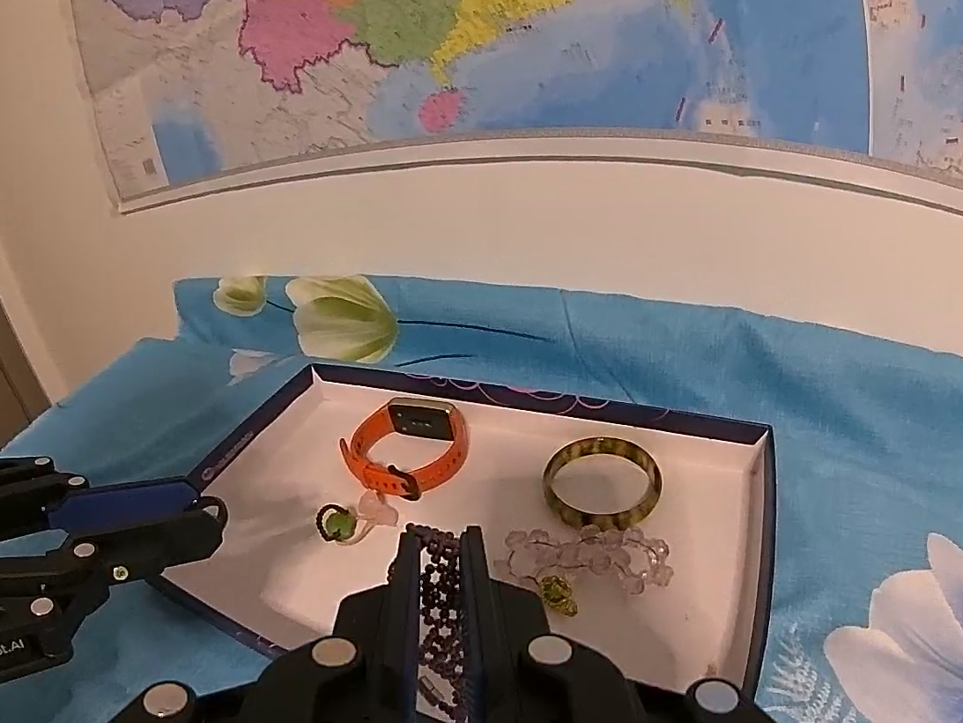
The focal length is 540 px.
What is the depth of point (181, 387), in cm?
44.7
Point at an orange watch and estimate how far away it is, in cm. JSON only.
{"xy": [404, 415], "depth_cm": 32.6}
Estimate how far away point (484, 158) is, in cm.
33.9
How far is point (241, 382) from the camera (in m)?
0.42
